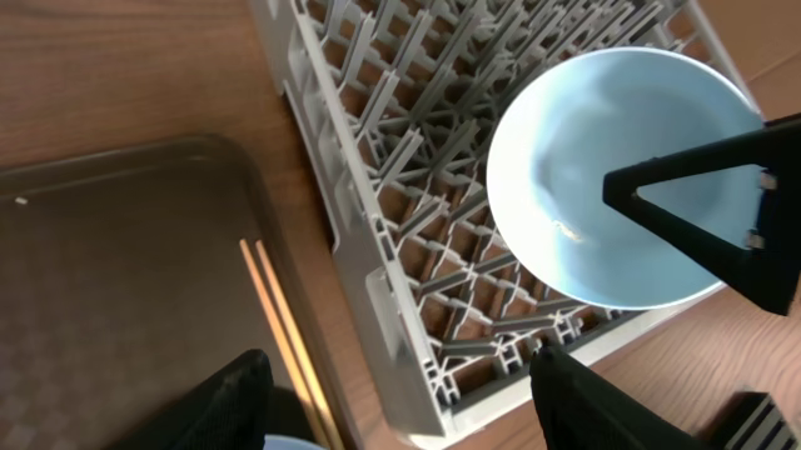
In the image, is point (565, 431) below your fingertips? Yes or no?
yes

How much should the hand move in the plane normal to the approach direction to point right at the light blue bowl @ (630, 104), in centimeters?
11.1 right, then 3.9 up

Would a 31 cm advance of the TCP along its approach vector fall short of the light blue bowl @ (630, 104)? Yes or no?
no

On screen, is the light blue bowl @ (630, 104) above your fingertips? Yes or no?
yes

